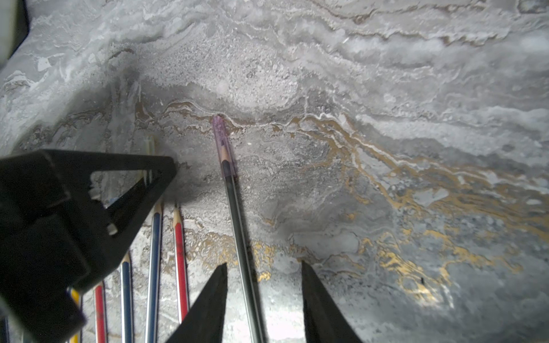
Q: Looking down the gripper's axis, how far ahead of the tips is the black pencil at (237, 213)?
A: 49 mm more.
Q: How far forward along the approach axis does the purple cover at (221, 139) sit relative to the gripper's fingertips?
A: About 87 mm along the axis.
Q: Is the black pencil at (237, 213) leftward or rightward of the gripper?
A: It's left for the black pencil at (237, 213).
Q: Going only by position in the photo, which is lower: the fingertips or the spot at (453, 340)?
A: The spot at (453, 340) is lower in the photo.
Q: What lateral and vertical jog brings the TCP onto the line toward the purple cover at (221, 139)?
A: Shift 38 mm to the left and 37 mm up.
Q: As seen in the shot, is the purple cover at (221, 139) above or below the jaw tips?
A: The purple cover at (221, 139) appears above the jaw tips in the shot.
